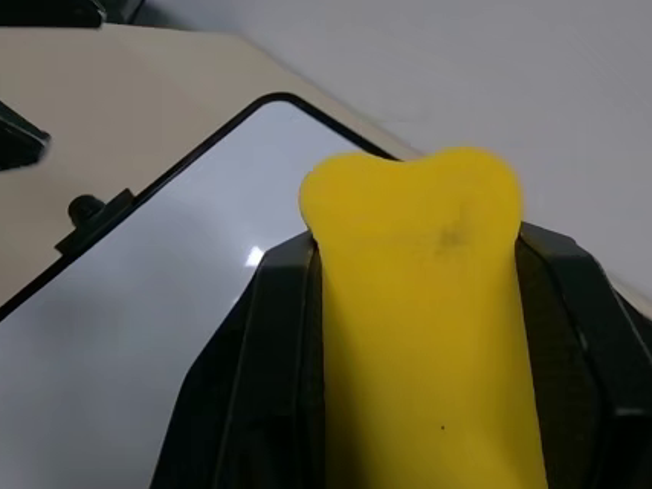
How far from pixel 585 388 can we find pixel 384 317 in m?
0.032

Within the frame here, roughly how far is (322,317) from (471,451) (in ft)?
0.090

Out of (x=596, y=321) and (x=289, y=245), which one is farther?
(x=289, y=245)

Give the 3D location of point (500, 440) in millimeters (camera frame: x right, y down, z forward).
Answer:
(23, 26, 81)

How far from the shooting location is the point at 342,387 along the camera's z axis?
88 mm

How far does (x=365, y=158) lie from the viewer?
0.327 ft

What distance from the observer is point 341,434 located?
0.085m

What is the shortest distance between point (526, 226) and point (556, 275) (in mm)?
21

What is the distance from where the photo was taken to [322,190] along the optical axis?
99 mm

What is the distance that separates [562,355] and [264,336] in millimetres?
35

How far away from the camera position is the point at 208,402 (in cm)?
6.5

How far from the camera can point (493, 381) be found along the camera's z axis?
3.31 inches

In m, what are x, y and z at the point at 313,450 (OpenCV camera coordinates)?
(-0.001, 0.022, 0.068)

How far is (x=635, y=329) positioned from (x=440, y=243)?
3.1cm

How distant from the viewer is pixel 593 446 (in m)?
0.063

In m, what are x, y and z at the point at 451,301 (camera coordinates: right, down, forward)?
(0.018, 0.008, 0.089)

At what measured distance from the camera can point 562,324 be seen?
0.072m

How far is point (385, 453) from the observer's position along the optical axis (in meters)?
0.083
